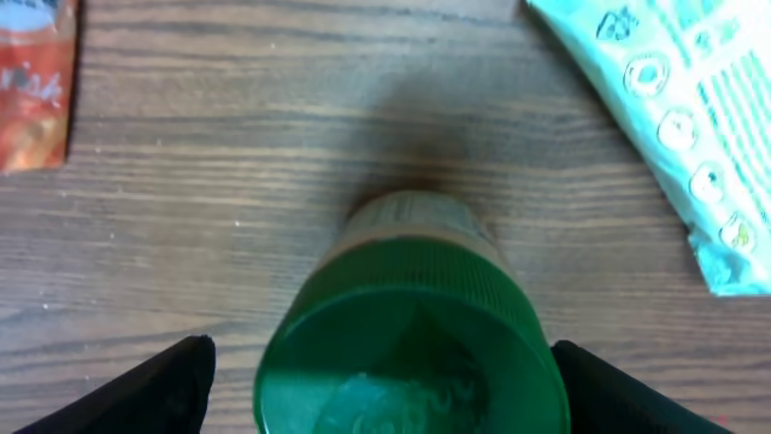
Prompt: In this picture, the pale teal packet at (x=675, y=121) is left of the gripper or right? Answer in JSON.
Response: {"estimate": "right"}

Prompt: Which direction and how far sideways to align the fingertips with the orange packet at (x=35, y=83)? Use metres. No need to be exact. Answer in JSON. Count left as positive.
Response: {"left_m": 0.12}

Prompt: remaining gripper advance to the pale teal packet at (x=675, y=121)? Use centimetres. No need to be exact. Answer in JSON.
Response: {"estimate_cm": 4}

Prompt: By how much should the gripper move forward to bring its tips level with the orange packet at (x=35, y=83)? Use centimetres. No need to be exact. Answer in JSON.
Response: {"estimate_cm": 7}

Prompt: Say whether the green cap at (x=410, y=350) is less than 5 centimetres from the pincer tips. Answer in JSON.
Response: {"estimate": true}

